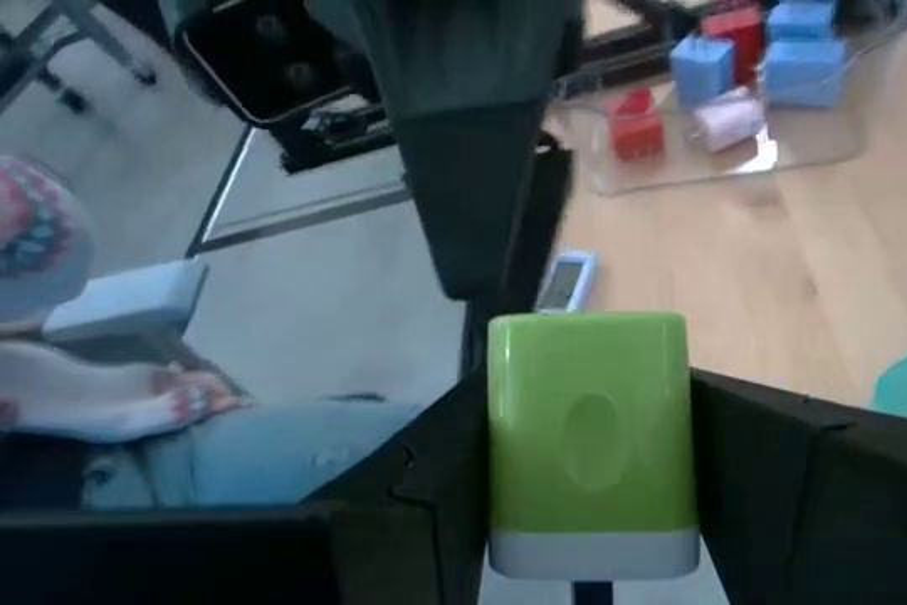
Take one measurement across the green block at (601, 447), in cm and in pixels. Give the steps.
True size ≈ 3.1 cm
Edge pixels: (489, 447), (692, 447)
Apparent size = 692 − 489 = 203 px
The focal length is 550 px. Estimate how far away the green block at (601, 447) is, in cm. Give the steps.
Depth = focal length × true size / apparent size = 550 × 3.1 / 203 = 8.4 cm
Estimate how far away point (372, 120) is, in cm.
65.0
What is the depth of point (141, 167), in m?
2.852
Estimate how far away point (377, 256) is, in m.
1.788
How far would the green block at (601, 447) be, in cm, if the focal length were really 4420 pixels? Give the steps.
Depth = focal length × true size / apparent size = 4420 × 3.1 / 203 = 67.5 cm
